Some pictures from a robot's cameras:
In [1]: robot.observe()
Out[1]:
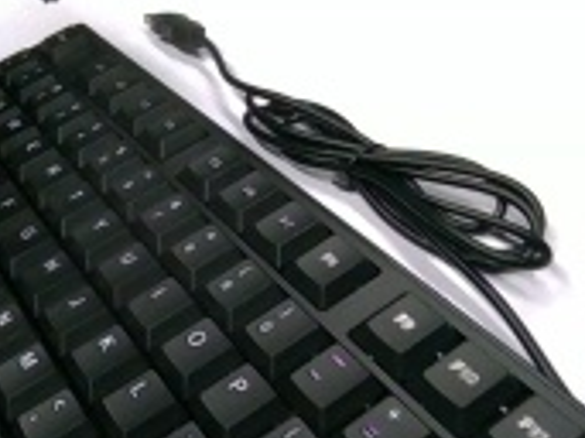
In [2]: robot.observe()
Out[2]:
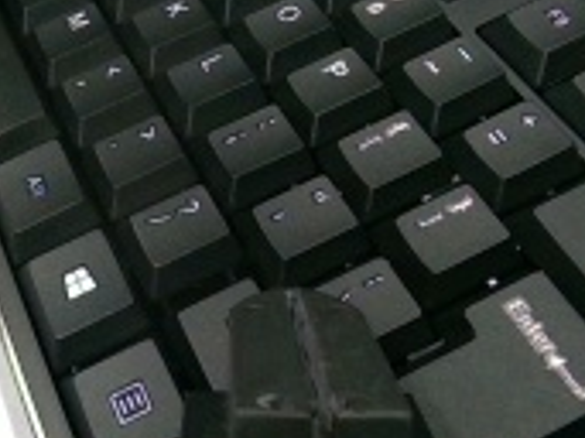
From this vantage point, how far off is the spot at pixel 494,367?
~0.109 metres

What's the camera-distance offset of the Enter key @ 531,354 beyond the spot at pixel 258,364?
~0.032 metres

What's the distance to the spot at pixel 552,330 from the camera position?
~0.111 metres

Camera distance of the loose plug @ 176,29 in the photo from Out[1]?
~0.329 metres

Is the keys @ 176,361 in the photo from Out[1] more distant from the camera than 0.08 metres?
yes

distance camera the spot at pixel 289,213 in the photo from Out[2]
~0.126 metres

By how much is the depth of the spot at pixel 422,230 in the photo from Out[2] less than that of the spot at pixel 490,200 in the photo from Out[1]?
0.109 metres

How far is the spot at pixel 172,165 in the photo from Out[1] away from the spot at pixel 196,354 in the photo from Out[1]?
~0.082 metres

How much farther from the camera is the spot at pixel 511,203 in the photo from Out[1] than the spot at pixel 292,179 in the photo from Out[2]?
0.084 metres

